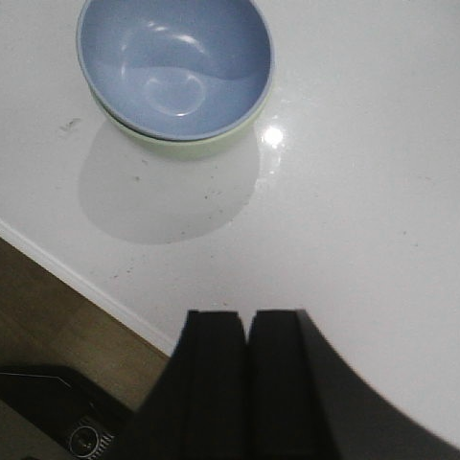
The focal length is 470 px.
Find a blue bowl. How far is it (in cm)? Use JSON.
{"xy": [178, 69], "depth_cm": 38.4}
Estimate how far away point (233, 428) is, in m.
0.08
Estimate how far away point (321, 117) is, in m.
0.40
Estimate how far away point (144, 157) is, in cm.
37.6
